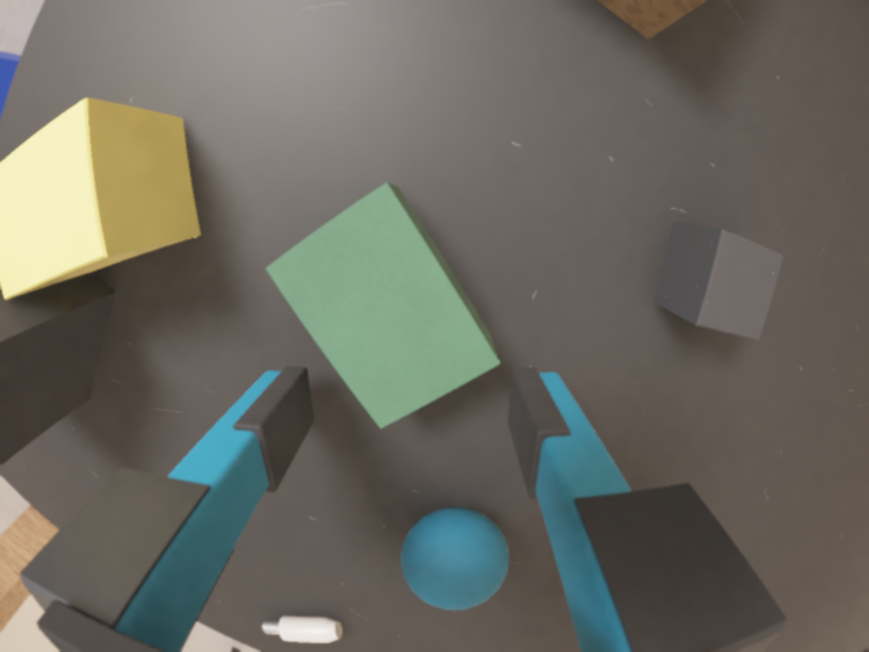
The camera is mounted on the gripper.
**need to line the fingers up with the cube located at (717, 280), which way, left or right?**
right

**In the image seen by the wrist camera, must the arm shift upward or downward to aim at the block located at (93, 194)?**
up

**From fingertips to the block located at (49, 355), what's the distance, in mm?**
approx. 129 mm

